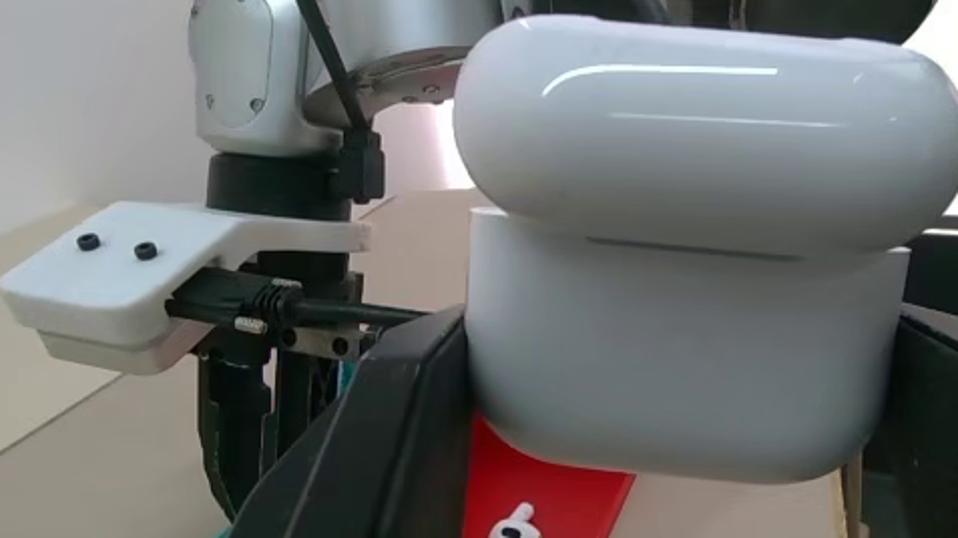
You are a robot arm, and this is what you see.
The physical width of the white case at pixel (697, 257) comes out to 4.8 centimeters.
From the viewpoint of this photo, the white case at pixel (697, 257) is 8.4 centimeters away.
